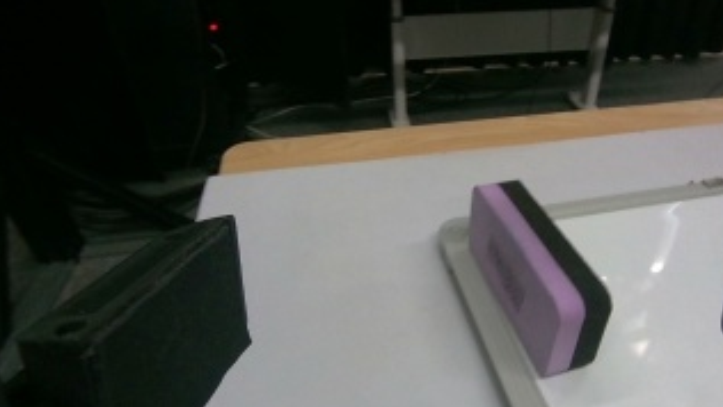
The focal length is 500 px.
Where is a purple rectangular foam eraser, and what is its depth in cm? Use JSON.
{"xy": [538, 277], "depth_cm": 23.0}
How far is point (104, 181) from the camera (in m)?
1.21
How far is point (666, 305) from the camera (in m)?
0.29
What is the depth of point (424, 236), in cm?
34.8
